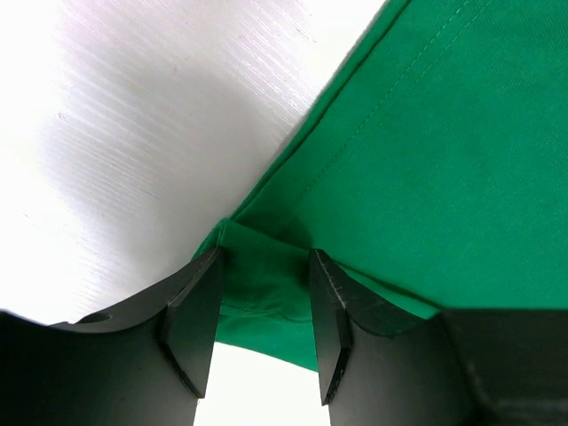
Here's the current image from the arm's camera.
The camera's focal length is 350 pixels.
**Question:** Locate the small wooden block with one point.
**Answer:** not in frame

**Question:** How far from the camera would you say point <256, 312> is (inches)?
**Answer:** 6.3

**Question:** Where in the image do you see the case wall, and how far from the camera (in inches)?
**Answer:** case wall not found

